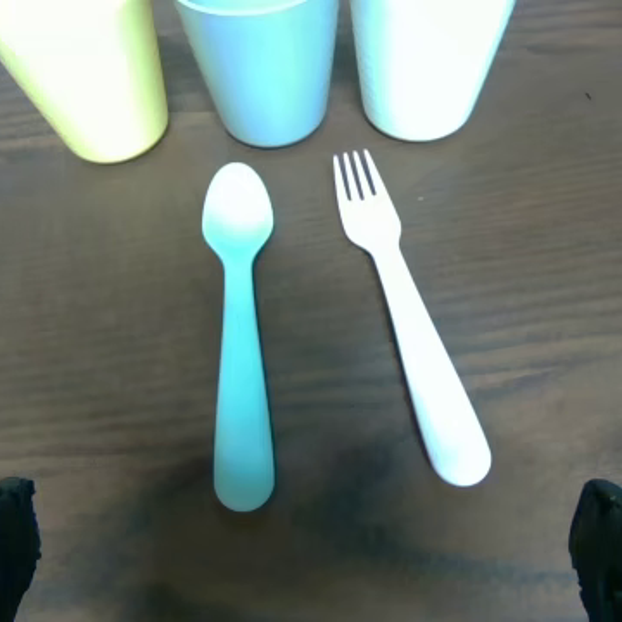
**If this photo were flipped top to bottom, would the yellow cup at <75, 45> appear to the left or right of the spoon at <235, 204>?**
left

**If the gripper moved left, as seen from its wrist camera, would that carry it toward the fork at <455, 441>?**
no

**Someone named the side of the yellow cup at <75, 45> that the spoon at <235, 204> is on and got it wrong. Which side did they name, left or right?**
left

